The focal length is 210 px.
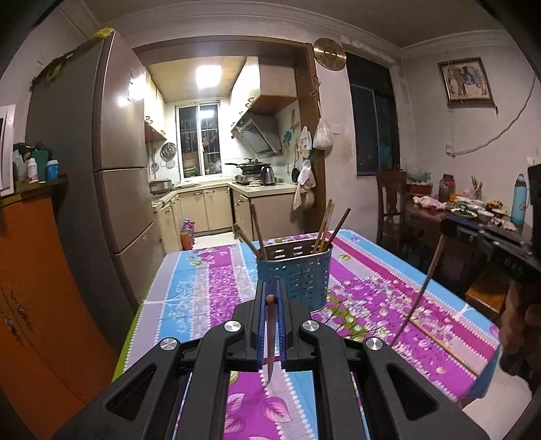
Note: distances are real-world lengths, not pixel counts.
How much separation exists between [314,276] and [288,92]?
5.997 ft

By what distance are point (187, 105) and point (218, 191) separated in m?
1.722

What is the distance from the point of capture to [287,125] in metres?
2.062

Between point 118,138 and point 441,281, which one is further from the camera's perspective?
point 441,281

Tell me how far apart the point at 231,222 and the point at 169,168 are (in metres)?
1.434

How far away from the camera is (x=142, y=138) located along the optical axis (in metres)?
1.005

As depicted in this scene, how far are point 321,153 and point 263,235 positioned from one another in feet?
2.926

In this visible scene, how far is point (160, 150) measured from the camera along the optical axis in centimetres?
295.0

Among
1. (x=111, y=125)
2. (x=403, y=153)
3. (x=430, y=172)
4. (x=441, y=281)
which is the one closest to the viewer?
(x=111, y=125)

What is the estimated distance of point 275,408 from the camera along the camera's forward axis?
21.6 cm

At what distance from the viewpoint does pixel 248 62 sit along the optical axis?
1699 mm

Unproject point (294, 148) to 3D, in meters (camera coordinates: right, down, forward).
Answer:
(0.254, -0.845, 2.006)

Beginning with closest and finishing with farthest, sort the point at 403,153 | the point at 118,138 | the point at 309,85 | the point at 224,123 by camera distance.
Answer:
the point at 118,138 → the point at 309,85 → the point at 403,153 → the point at 224,123

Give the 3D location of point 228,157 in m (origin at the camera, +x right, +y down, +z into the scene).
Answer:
(-0.733, -1.283, 3.450)

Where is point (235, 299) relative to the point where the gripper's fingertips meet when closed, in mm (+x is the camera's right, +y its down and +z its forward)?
(-82, 131, 350)

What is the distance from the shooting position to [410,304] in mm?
385

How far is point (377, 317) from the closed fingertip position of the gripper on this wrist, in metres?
0.362

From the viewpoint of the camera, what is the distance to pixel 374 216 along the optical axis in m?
1.939

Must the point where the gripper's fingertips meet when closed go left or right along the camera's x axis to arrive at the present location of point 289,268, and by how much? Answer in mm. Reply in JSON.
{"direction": "right", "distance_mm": 36}

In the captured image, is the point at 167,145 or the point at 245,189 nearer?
the point at 245,189

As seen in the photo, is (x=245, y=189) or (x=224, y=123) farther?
(x=224, y=123)

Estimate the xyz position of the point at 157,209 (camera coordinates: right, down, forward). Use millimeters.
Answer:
(-964, -186, 1590)

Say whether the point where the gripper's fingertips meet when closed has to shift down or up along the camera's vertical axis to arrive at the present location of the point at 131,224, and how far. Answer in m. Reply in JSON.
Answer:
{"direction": "up", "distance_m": 0.067}

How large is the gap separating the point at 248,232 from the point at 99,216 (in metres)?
1.515

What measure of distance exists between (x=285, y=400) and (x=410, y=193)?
2.267 metres

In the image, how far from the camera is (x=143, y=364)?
0.169 feet

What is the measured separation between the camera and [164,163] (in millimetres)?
3048
